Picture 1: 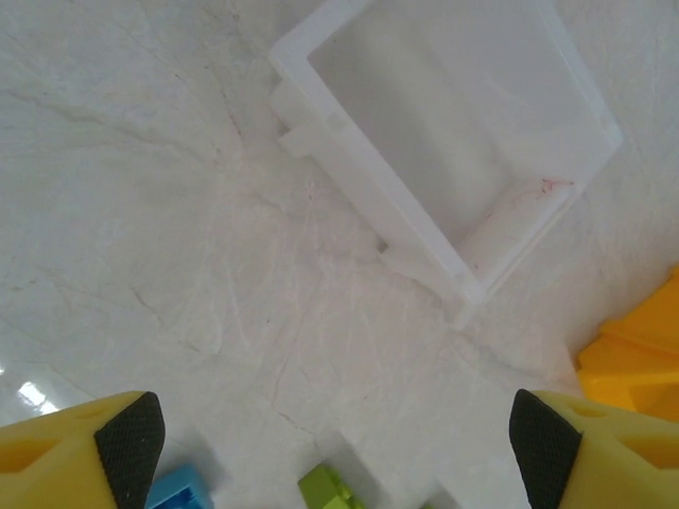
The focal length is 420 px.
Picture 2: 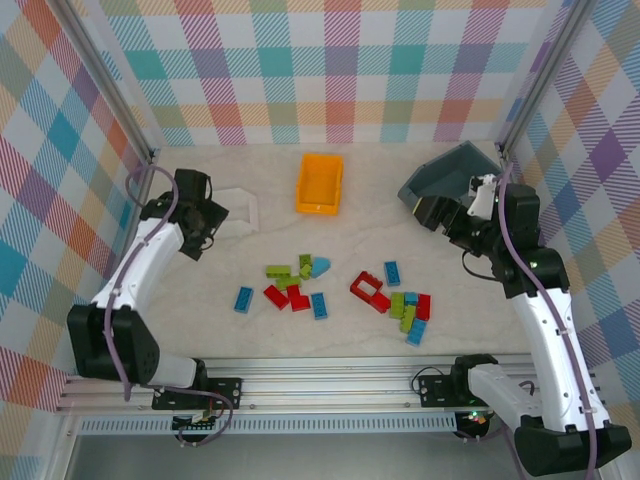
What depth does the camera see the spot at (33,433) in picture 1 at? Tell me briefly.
7.0 cm.

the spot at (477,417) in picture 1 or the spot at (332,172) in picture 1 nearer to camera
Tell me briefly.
The spot at (332,172) in picture 1 sits closer.

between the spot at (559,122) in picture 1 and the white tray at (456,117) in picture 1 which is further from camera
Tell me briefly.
The white tray at (456,117) in picture 1, I'd say.

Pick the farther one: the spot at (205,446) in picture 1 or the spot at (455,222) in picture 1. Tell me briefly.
The spot at (455,222) in picture 1 is the farther one.

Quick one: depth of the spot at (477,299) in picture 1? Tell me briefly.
The depth is 19.5 cm.

